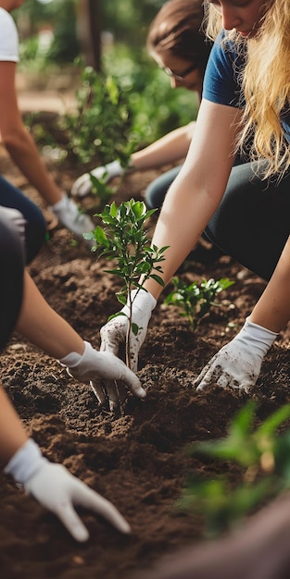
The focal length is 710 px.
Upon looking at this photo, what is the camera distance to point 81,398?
2146 millimetres

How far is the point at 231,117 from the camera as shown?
2.21 meters

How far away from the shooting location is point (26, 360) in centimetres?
246

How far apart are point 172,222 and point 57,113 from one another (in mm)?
4123

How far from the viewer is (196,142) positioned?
7.41 feet

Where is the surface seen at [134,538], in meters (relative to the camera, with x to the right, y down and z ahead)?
(-0.02, 0.50, 1.43)

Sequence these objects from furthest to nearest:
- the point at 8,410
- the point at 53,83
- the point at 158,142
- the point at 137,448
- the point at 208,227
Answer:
the point at 53,83, the point at 158,142, the point at 208,227, the point at 137,448, the point at 8,410

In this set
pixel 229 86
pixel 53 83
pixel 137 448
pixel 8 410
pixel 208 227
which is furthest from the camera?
pixel 53 83

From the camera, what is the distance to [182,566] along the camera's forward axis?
98 cm

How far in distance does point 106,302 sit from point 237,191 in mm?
730

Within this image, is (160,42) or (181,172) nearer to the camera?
(181,172)

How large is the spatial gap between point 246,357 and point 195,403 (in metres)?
0.23

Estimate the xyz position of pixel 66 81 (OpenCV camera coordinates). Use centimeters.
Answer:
(-118, -313, 1074)

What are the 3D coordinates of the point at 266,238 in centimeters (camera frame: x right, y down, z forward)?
(43, -18, 253)

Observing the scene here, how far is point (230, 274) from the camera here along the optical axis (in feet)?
10.6

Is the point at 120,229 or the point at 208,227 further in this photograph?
the point at 208,227

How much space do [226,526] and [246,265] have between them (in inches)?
61.4

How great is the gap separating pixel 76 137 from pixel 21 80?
26.6 ft

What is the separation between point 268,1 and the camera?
1872 mm

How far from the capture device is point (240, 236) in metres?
2.56

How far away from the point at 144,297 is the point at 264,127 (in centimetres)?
62

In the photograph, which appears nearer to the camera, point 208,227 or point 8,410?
point 8,410

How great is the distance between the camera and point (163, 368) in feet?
7.45
